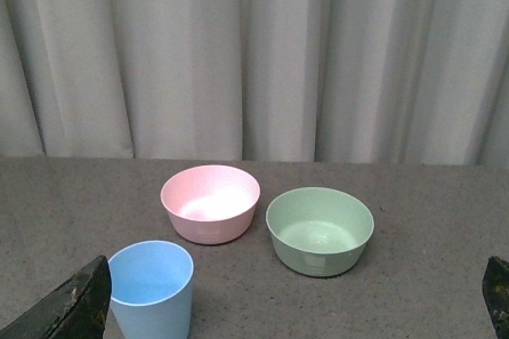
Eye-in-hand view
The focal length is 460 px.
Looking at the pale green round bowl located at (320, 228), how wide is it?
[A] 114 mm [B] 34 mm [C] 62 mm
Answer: A
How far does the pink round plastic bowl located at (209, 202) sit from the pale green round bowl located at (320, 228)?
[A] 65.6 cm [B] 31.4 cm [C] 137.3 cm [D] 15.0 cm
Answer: D
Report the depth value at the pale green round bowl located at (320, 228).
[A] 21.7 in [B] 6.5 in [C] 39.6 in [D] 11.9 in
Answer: A
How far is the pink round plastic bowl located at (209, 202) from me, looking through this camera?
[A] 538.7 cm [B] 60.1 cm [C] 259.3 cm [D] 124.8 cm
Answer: B
